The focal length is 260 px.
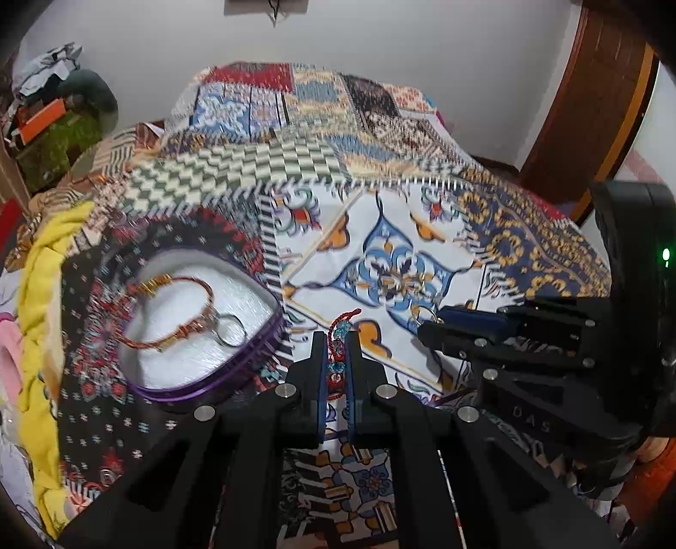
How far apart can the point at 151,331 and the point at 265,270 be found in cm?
9.6

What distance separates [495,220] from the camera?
0.835 feet

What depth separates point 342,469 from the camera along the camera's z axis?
0.112 m

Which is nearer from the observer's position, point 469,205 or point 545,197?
point 469,205

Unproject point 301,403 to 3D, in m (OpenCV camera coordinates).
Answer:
(-0.012, 0.041, 0.076)

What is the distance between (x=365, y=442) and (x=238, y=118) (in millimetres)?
588

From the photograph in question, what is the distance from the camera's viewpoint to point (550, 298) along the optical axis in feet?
0.464

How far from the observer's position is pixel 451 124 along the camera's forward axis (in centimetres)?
150.1

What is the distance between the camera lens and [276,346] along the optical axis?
0.507 feet

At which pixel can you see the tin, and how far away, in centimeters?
[268, 340], 14.1 centimeters

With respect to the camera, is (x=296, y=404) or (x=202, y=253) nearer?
(x=296, y=404)

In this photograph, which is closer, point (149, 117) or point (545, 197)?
point (149, 117)

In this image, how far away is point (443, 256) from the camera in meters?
0.234

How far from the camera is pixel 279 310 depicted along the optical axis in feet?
0.472

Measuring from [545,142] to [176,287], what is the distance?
2355 millimetres

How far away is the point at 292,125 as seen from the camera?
1.554 ft

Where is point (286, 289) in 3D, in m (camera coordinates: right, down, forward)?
(-0.036, 0.011, 0.185)

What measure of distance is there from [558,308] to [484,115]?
1976 millimetres
